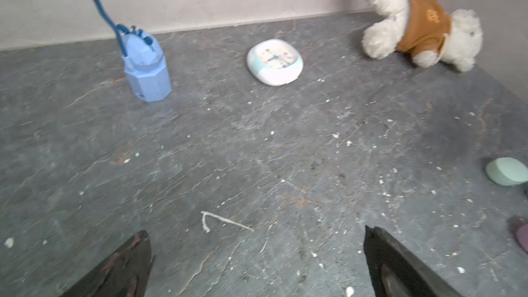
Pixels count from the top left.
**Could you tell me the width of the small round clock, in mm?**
Approx. 98 mm

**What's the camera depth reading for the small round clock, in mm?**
Approx. 427 mm

